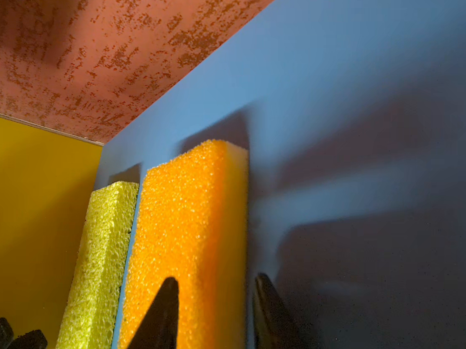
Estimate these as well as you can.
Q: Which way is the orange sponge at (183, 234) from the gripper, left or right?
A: Relative to the gripper, the orange sponge at (183, 234) is on the left.
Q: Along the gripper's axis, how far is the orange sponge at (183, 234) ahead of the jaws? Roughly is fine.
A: Along the tool axis, the orange sponge at (183, 234) sits beyond the tool tip by 26 mm.
